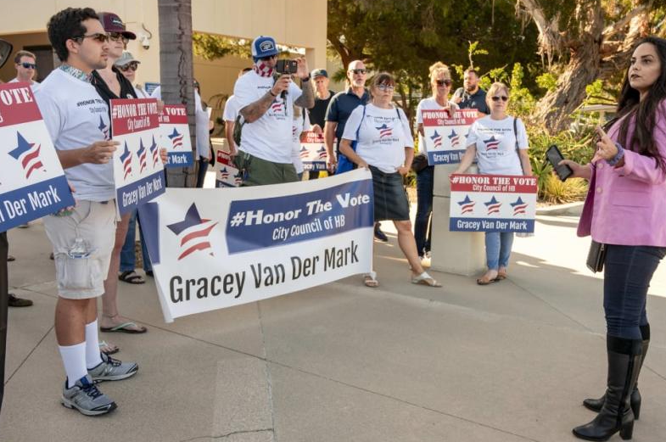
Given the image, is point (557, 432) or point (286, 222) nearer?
point (557, 432)

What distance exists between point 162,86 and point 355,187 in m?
2.35

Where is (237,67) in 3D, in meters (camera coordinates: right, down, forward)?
(-4.60, -7.44, 33.71)

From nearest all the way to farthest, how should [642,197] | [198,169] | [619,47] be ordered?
[642,197], [198,169], [619,47]

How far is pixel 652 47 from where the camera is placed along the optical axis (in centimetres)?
343

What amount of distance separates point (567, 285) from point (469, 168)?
1.52 m

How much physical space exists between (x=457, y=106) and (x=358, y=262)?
2805 mm

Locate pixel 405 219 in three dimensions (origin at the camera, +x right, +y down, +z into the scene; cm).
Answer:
(68, -2, 648)

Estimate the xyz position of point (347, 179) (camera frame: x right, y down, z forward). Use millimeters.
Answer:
(129, -370, 6180)

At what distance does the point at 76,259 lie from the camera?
3.65 m

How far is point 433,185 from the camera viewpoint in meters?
7.46

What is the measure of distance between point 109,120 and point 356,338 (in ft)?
7.50

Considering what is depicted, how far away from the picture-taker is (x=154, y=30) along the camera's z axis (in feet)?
52.0

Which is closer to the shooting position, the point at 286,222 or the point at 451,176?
the point at 286,222

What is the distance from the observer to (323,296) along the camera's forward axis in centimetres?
613

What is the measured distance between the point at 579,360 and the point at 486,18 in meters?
22.5

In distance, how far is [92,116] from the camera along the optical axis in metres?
3.74

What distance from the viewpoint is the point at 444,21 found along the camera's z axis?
77.2 feet

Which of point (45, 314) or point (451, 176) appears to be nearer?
point (45, 314)

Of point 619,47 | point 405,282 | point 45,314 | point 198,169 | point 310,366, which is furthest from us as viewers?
point 619,47

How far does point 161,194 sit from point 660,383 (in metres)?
3.44

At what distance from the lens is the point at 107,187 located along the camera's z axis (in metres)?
3.83

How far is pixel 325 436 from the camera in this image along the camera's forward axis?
350 centimetres
